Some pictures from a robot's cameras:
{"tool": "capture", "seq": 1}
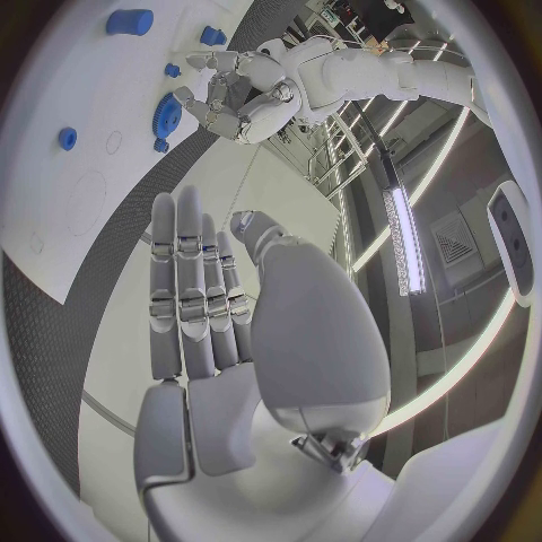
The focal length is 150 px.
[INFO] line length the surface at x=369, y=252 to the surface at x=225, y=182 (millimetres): 1759
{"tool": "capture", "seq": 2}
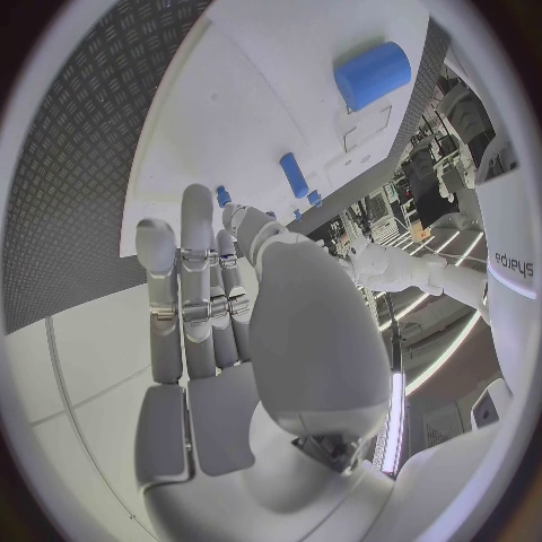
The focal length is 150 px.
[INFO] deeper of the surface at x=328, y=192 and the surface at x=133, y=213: surface at x=328, y=192
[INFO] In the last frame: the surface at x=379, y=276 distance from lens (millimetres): 397
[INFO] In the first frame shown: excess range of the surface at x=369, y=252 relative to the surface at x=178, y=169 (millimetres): 1330
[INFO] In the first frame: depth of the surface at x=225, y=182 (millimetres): 1060
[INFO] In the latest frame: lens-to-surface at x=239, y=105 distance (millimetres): 77
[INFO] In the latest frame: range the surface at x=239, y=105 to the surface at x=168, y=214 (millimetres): 119
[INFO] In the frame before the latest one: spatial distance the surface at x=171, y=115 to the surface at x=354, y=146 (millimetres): 1404
